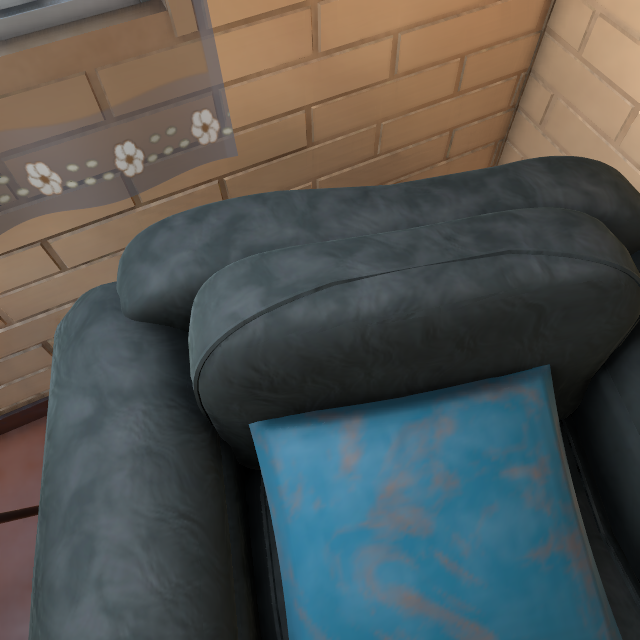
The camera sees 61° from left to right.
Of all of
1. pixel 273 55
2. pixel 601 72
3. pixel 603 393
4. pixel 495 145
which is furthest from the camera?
pixel 495 145

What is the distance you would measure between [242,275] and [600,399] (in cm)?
49.1

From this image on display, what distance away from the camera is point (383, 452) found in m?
0.567

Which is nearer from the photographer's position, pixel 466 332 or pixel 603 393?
pixel 466 332

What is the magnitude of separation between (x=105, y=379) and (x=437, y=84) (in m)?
0.771

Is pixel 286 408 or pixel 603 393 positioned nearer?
pixel 286 408

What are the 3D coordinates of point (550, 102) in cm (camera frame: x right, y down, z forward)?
(44.7, -42.2, 104.4)

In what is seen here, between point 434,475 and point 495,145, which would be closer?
point 434,475

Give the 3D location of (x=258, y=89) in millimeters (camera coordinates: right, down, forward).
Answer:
(-93, -350, 816)

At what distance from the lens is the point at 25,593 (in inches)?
41.50

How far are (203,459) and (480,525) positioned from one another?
299 mm

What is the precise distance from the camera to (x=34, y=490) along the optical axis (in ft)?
3.788

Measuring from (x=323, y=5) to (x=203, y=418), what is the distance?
1.927 feet

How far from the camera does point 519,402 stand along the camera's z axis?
59.4 centimetres

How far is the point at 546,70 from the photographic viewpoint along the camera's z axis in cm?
101.8

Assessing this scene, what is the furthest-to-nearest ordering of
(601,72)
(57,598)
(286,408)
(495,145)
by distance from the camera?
(495,145)
(601,72)
(286,408)
(57,598)

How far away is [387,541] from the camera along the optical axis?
0.542 metres

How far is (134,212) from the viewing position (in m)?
0.896

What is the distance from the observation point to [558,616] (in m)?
0.541

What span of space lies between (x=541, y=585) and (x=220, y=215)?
1.730 feet

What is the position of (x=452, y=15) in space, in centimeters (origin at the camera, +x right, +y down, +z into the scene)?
(21.5, -49.4, 87.3)

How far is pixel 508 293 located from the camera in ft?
1.781

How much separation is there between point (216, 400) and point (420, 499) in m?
0.236
